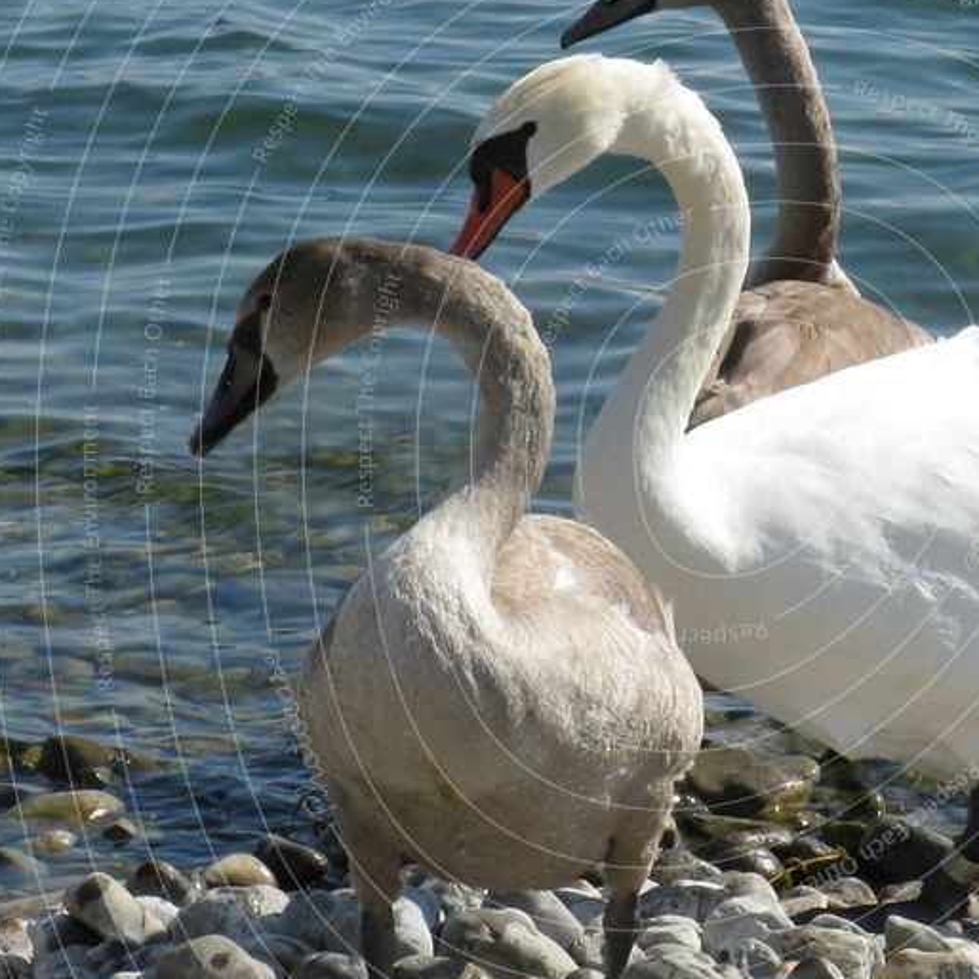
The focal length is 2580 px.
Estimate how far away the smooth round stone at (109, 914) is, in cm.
592.2
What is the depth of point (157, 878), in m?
6.34
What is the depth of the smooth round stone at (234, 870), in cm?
635.5
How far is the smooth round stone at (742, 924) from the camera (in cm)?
602.3
